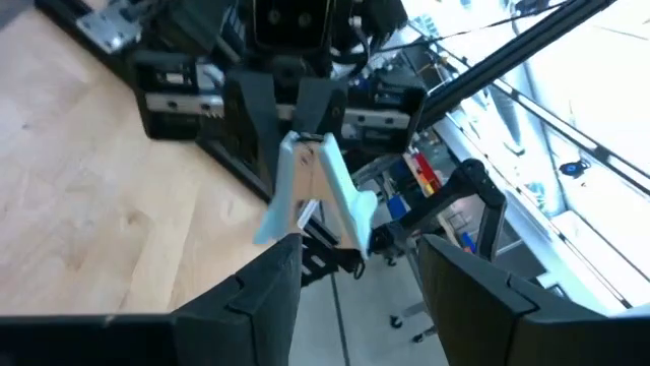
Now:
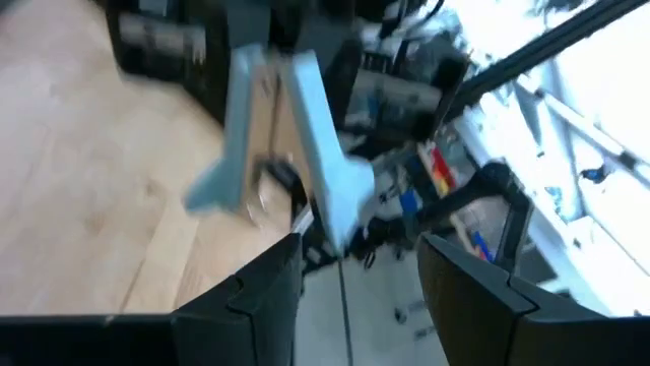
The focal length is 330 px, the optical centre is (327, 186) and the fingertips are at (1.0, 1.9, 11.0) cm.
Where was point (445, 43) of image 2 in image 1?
[407, 72]
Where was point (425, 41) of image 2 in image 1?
[390, 66]
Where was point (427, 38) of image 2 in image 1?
[388, 60]
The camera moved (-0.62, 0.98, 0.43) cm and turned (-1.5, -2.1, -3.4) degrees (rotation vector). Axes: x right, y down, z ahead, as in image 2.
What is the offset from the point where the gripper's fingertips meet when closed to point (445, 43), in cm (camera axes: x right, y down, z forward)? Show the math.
In image 1: (407, 72)
Lens distortion: small
With the camera's turn undone = (407, 72) rotated by (1.5, 2.1, 3.4) degrees = (428, 66)
Disparity in y = 66 - 43 = 23 px
Pixels from centre = 66 - 186 = -120 px
Depth = (focal length * move down - pixels from centre * move ahead) / disparity = (330 * 0.98 - (-120) * 0.43) / 23 = (323.4 - (-51.6)) / 23 = 375 / 23 = 16.3 cm
Right of the camera = (x - centre x) * depth / focal length = (445 - 327) * 16.3 / 330 = 5.8 cm
Down from the camera = (y - centre y) * depth / focal length = (43 - 186) * 16.3 / 330 = -7.1 cm
Offset = (right, down, depth) - fingertips = (5.8, -7.1, 16.3) - (1.0, 1.9, 11.0) = (4.8, -9.0, 5.3) cm
Is that point where the fingertips would close? no
